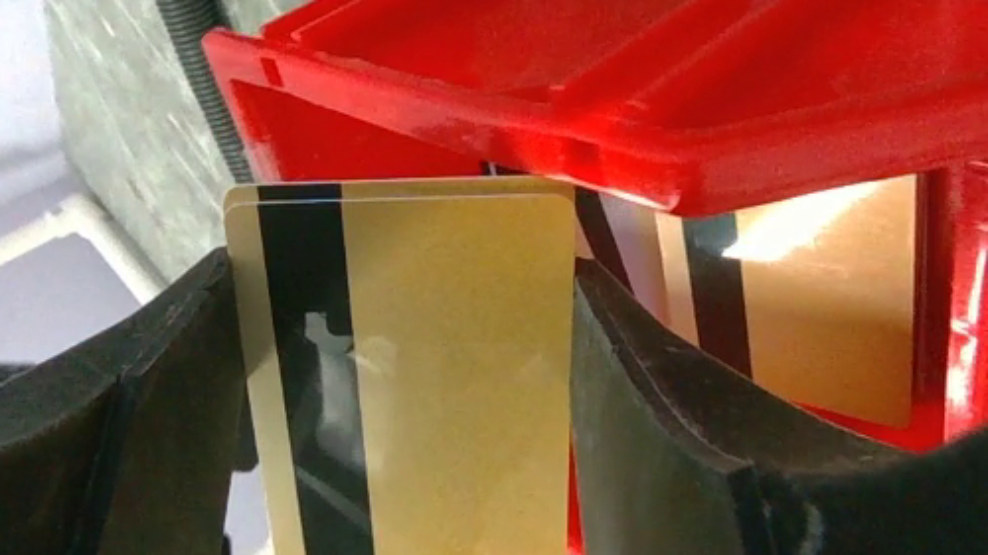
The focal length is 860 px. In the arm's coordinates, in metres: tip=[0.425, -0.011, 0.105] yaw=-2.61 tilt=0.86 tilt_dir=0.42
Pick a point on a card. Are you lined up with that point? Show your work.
Card: at (398, 275)
Going straight down, the gripper lands at: (413, 269)
Gap right in the picture ~ 0.006 m
Gap up in the picture ~ 0.010 m
Picture right, in the arm's axes = (cos(yaw), sin(yaw)) = (cos(-2.61), sin(-2.61)) = (-0.862, -0.507)
Picture up, in the arm's axes = (-sin(yaw), cos(yaw)) = (0.507, -0.862)
Move = gap right * picture right + gap up * picture up = 0.006 * (-0.862, -0.507) + 0.010 * (0.507, -0.862) = (0.000, -0.012) m
Goal = tip + move = (0.425, -0.011) + (0.000, -0.012) = (0.425, -0.023) m
Distance to move = sqrt(0.000**2 + (-0.012)**2) = 0.012 m
Lined up (within 0.02 m)? 0.012 < 0.02, so yes
